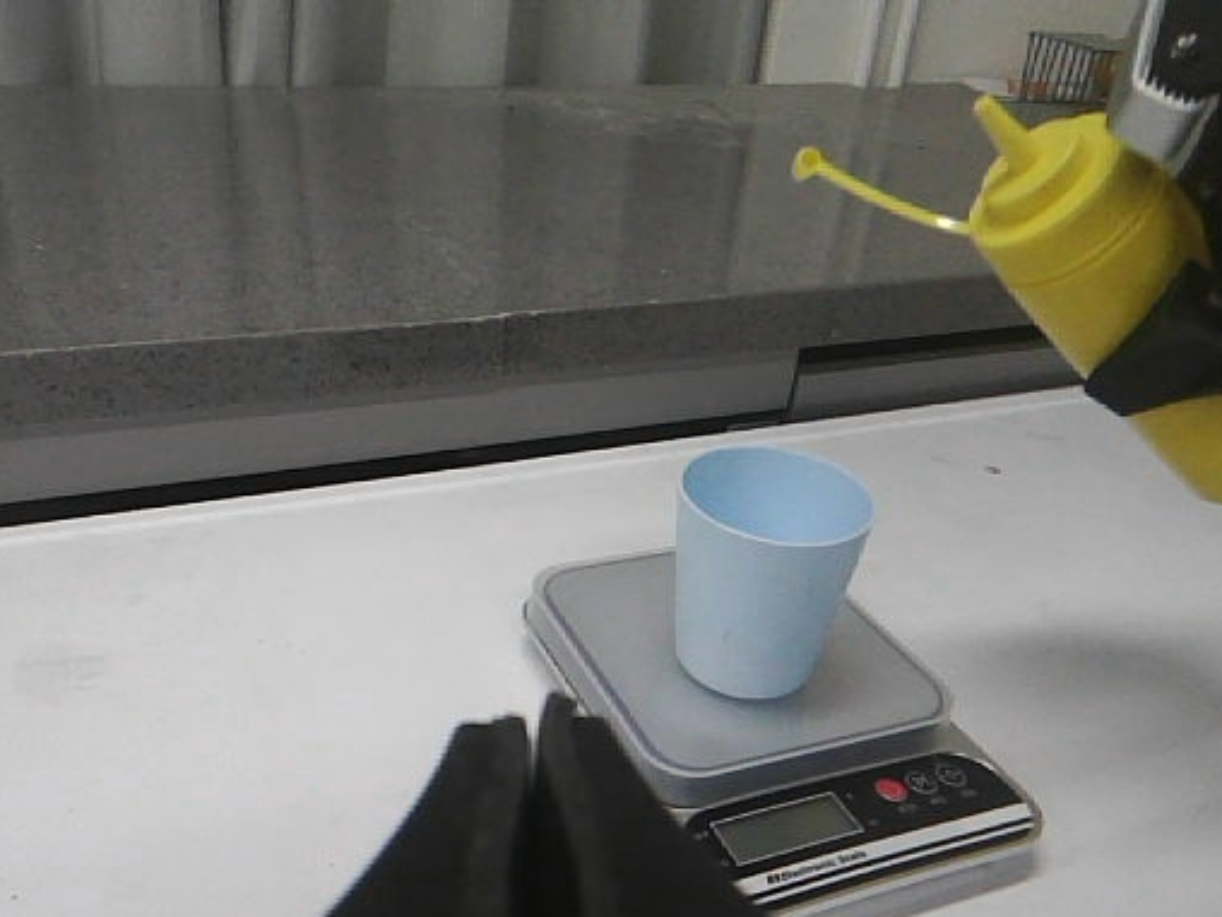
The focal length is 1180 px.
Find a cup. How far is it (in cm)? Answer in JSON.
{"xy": [770, 518], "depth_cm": 49.3}
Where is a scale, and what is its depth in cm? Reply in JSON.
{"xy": [850, 807], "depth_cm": 44.9}
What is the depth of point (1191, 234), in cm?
40.5
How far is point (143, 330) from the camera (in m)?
0.59
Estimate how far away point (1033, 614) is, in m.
0.61
